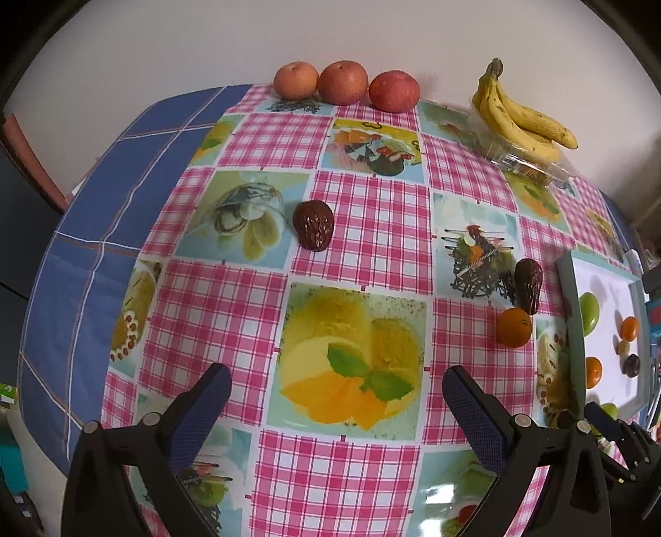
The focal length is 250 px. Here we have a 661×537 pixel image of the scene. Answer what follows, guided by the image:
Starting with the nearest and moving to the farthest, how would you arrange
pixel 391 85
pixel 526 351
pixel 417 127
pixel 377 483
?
pixel 377 483, pixel 526 351, pixel 391 85, pixel 417 127

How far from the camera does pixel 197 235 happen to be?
218 millimetres

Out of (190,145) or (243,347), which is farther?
(190,145)

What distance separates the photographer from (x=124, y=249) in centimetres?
21.1

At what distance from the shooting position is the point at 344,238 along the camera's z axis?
22.3cm

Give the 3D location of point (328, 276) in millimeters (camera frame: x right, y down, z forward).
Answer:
(-5, -11, 208)

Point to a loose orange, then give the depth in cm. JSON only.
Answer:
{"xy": [513, 327], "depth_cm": 17.2}

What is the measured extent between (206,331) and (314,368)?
0.093 meters

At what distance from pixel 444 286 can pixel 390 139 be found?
19.8 centimetres

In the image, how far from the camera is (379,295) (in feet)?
0.668

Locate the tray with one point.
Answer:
[572,314]

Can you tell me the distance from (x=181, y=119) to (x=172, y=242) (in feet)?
0.926

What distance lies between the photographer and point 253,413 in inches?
6.54

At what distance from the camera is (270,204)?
23.3 cm

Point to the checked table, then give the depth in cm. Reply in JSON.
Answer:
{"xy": [372, 231], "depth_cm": 22.6}

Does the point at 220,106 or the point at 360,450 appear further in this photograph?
the point at 220,106

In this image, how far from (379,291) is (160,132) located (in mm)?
439

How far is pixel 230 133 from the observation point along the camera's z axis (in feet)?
0.897

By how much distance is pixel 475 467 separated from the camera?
0.151 metres

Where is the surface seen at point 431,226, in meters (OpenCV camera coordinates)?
(0.096, -0.063, 0.232)
